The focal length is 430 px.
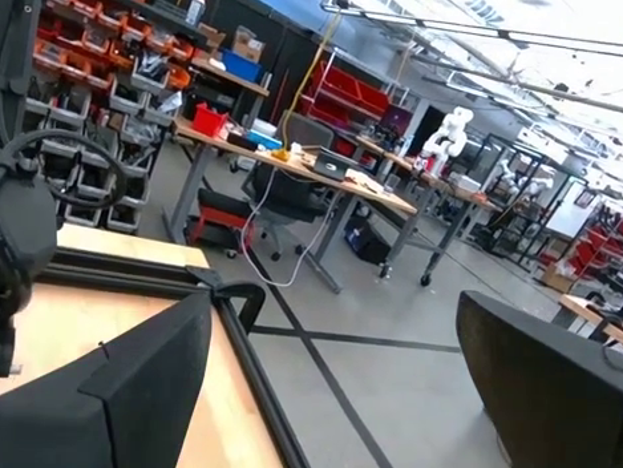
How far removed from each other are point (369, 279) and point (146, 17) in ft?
8.04

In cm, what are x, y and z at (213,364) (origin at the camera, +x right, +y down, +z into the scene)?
(-12.9, 17.2, 55.5)

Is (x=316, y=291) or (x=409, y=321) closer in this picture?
(x=316, y=291)

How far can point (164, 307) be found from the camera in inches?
24.22

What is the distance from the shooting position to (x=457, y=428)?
2174 millimetres

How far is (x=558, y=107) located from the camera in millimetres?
4888

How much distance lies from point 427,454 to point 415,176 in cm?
219.6

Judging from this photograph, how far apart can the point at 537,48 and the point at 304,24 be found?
2534mm

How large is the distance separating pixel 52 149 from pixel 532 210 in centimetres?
483.7

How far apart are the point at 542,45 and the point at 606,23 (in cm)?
61.6

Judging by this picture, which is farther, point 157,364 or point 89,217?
point 89,217

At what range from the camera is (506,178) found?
5112 millimetres

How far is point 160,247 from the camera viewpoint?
761mm

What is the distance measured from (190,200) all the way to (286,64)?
2.52 meters

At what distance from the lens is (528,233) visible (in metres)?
5.01

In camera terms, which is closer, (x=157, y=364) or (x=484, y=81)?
(x=157, y=364)

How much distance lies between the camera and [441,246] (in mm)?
4221

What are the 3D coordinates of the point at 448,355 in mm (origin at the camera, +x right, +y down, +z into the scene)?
(905, 808, 2886)

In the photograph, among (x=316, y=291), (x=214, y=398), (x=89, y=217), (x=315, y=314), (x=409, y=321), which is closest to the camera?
(x=214, y=398)

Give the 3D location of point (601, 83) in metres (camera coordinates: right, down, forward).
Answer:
(2.994, -1.562, 4.568)

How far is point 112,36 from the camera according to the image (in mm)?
1744

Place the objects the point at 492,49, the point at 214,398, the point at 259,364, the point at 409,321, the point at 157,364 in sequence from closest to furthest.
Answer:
1. the point at 157,364
2. the point at 214,398
3. the point at 259,364
4. the point at 409,321
5. the point at 492,49

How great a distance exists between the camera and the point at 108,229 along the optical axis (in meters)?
2.12
